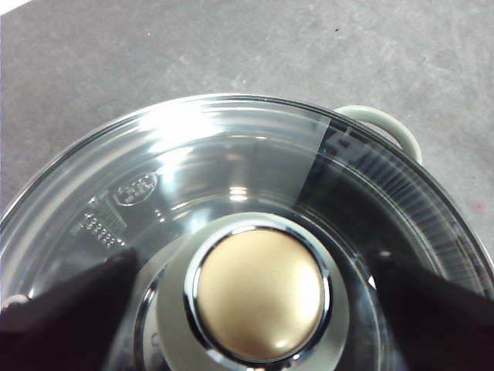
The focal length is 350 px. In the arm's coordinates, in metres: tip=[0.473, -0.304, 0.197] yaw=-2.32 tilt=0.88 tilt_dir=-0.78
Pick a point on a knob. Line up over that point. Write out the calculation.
Knob: pixel (258, 294)
Spot straight below the gripper: (252, 256)
Gap right in the image ≈ 0.001 m
Gap up in the image ≈ -0.018 m
Image right, in the arm's axes = (cos(yaw), sin(yaw)) = (cos(-2.32), sin(-2.32)) = (-0.681, -0.732)
Image up, in the arm's axes = (-sin(yaw), cos(yaw)) = (0.732, -0.681)
Move = gap right · image right + gap up · image up = 0.001 · (-0.681, -0.732) + (-0.018) · (0.732, -0.681) = (-0.014, 0.012) m
New position = tip + move = (0.473, -0.304) + (-0.014, 0.012) = (0.459, -0.292) m
Distance to move = √((-0.014)² + 0.012²) = 0.018 m
Lined up before moving (within 0.02 m)? 0.018 < 0.02, so yes
